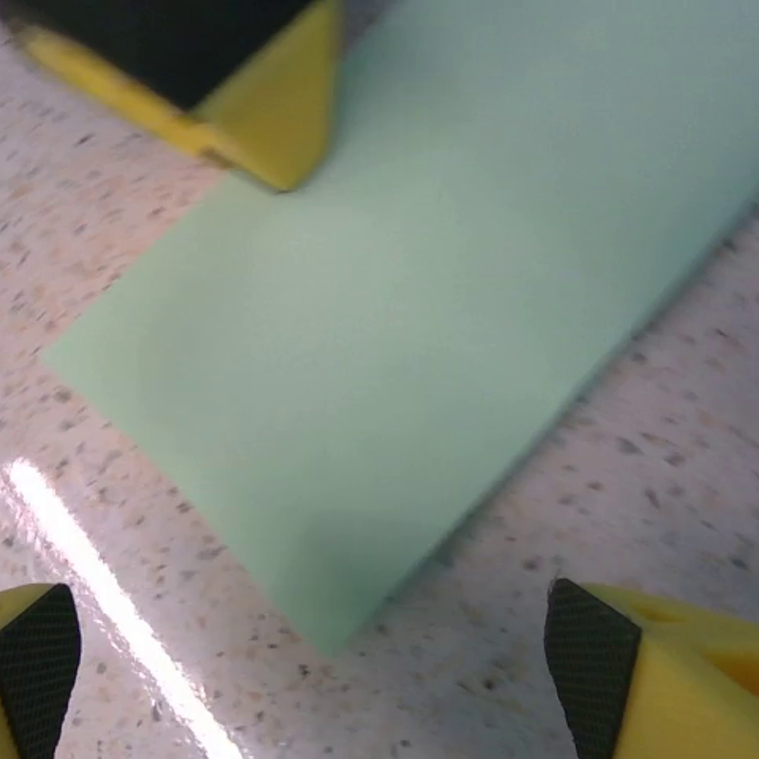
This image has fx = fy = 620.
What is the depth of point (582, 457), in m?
0.141
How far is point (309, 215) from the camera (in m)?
0.164
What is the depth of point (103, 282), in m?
0.170
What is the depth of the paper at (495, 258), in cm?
16.3
